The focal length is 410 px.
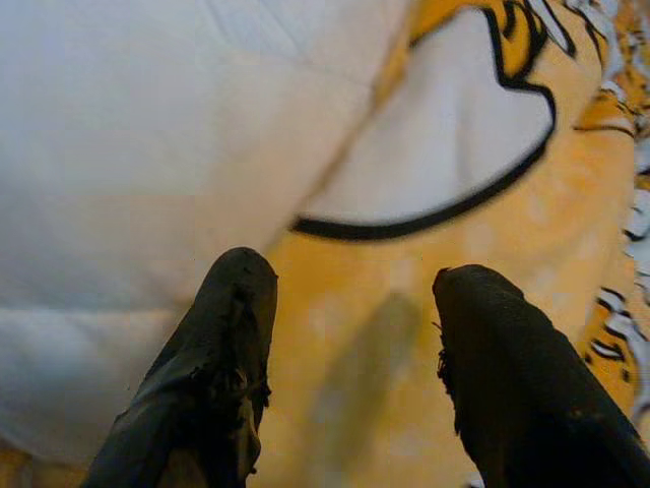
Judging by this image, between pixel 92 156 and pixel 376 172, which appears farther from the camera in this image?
pixel 376 172

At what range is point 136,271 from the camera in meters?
0.115

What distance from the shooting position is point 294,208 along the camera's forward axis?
14.2 cm

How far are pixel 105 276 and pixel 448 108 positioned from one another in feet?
0.394

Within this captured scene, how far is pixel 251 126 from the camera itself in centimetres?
13.2

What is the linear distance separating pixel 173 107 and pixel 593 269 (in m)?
0.158

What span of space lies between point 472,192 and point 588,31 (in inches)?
5.01

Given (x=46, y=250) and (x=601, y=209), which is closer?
(x=46, y=250)

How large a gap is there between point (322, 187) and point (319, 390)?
0.066 meters

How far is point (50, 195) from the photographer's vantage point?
0.340 ft

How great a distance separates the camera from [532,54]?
0.530 feet

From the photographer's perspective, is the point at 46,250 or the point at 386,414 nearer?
the point at 46,250

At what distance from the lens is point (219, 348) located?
0.213 feet

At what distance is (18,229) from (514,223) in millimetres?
148

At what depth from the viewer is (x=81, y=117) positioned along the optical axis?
0.106 m

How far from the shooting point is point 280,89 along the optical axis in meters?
0.141

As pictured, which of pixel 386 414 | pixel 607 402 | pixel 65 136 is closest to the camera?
pixel 607 402

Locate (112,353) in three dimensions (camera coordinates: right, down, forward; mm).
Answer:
(-61, 33, 119)

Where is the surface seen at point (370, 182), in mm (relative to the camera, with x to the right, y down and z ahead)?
(15, -19, 138)

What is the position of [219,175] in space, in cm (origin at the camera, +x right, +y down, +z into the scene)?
(-3.2, -2.0, 12.5)

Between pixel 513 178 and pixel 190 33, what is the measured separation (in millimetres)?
116

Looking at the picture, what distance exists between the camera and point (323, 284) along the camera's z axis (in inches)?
5.20

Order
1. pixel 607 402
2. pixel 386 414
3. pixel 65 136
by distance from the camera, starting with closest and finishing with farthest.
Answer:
pixel 607 402 < pixel 65 136 < pixel 386 414
